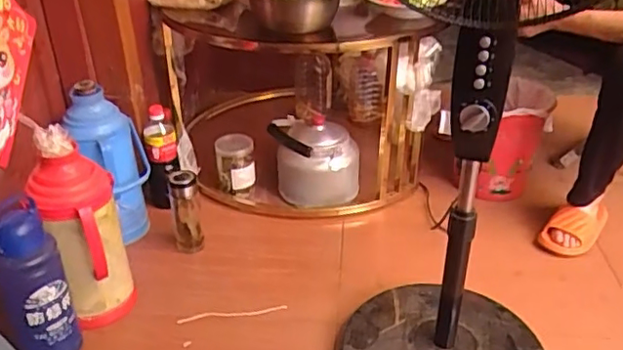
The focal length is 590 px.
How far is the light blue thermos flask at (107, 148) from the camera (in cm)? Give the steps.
Endpoints: (72, 86), (148, 230)
Physical size ≈ 35.6 cm
Apparent size = sqrt((148 - 72)^2 + (230 - 86)^2) = 163 px
Depth = focal length * physical size / apparent size = 590 * 35.6 / 163 = 128.9 cm
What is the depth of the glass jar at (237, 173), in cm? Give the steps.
Endpoints: (237, 133), (241, 203)
Physical size ≈ 17.8 cm
Apparent size = sqrt((241 - 237)^2 + (203 - 133)^2) = 70 px
Depth = focal length * physical size / apparent size = 590 * 17.8 / 70 = 150.0 cm
